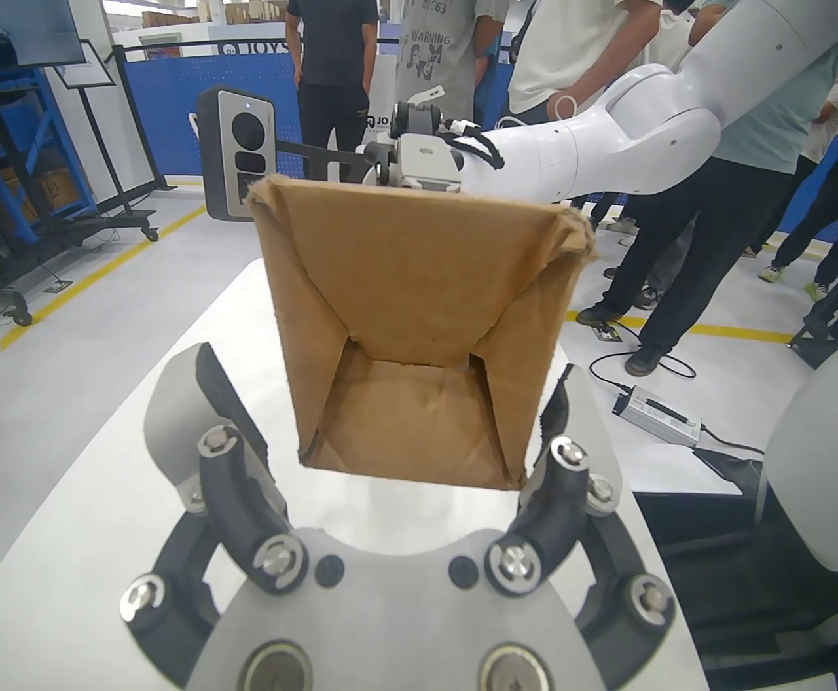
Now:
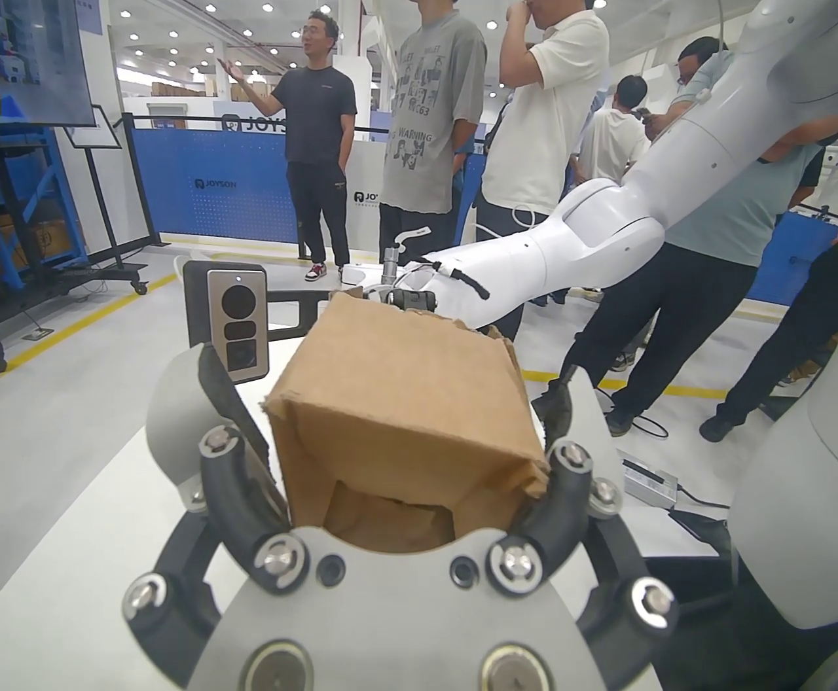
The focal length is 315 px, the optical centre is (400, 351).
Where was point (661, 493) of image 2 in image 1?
[684, 432]
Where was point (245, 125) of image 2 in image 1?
[242, 47]
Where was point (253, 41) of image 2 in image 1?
out of view
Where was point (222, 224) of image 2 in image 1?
hidden
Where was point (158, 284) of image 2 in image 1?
[169, 229]
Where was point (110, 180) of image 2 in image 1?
[109, 122]
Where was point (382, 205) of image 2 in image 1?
hidden
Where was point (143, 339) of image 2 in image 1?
[160, 286]
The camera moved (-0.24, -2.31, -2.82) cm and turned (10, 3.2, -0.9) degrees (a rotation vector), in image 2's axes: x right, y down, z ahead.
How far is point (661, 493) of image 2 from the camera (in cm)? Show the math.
Same point in image 1: (684, 432)
Lens distortion: too large to triangulate
Estimated depth: about 104.9 cm
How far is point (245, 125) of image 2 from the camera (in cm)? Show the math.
Same point in image 1: (242, 47)
Lens distortion: too large to triangulate
Estimated depth: about 265.0 cm
